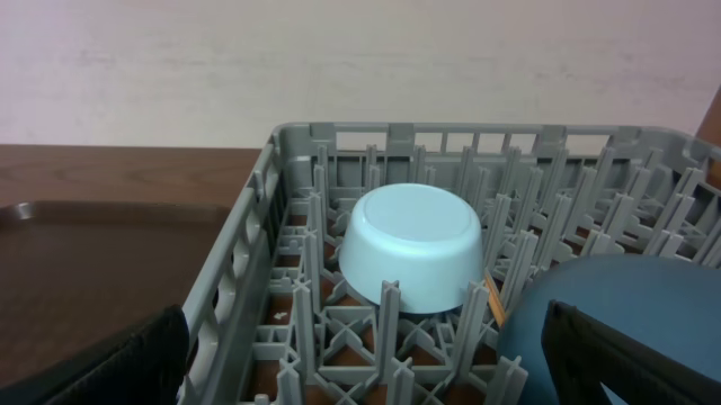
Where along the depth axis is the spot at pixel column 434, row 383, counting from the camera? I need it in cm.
24.9 centimeters
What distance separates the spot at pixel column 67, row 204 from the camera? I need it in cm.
44.1 centimeters
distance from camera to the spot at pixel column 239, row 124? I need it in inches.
23.5 inches
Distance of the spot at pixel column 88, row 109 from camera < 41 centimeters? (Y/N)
N
